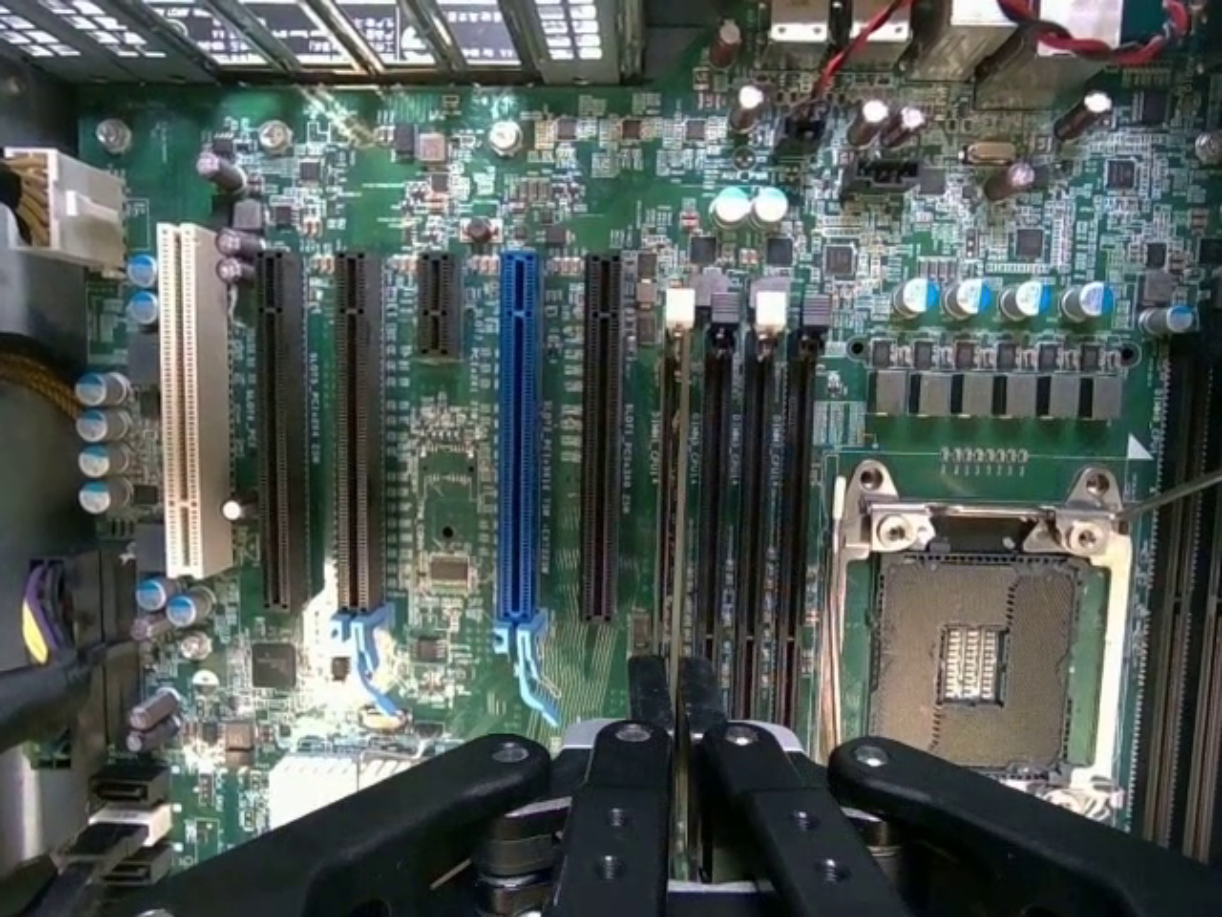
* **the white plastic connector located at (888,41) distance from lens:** 164 mm.
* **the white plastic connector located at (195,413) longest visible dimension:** 84 mm.
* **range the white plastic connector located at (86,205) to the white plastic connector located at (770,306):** 159 mm.
